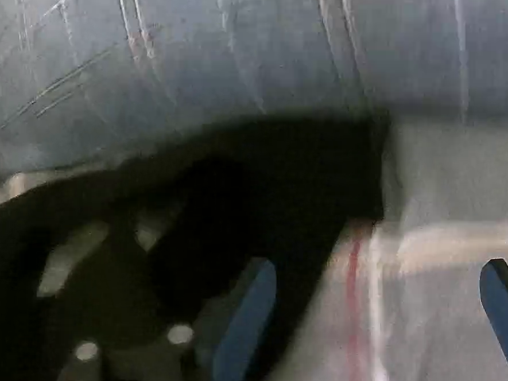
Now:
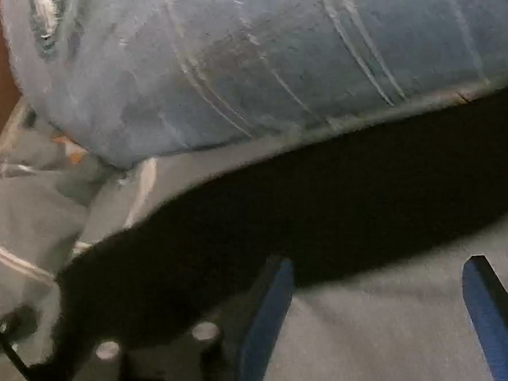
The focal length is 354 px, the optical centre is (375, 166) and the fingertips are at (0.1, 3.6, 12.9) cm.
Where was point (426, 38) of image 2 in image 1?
[215, 88]
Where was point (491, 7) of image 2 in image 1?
[272, 58]
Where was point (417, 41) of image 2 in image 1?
[207, 91]
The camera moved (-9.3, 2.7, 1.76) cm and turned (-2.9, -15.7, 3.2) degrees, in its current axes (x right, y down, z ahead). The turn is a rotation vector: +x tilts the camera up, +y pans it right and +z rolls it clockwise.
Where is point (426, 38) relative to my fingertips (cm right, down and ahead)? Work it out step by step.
Match in image 1: (215, 88)
Lens distortion: too large to triangulate
Depth by eye ~ 24.8 cm
Right of the camera ~ 3.8 cm
Down from the camera ~ -9.5 cm
From the fingertips = (right, down, depth) - fingertips = (3.8, -9.5, 24.8) - (0.1, 3.6, 12.9) = (3.7, -13.1, 11.9) cm
Would closing now pinch that exact spot? no
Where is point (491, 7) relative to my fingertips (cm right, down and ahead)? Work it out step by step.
Match in image 1: (272, 58)
Lens distortion: too large to triangulate
Depth by eye ~ 22.2 cm
Right of the camera ~ 8.2 cm
Down from the camera ~ -11.2 cm
From the fingertips = (right, down, depth) - fingertips = (8.2, -11.2, 22.2) - (0.1, 3.6, 12.9) = (8.1, -14.8, 9.3) cm
Would closing now pinch that exact spot? no
